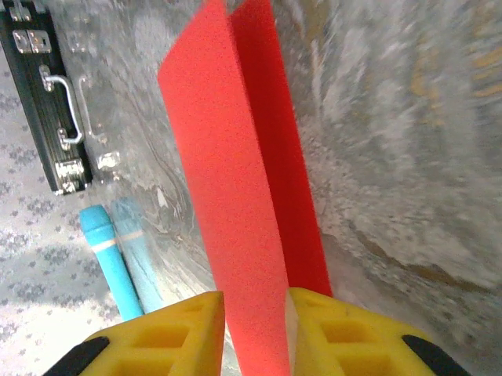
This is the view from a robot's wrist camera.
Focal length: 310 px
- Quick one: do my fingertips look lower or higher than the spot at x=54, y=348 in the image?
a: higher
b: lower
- a: higher
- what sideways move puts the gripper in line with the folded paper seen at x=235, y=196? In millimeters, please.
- 8 millimetres to the left
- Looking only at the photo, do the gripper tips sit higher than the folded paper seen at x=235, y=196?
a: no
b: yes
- a: no
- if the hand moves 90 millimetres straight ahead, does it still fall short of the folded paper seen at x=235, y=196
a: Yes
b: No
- b: No
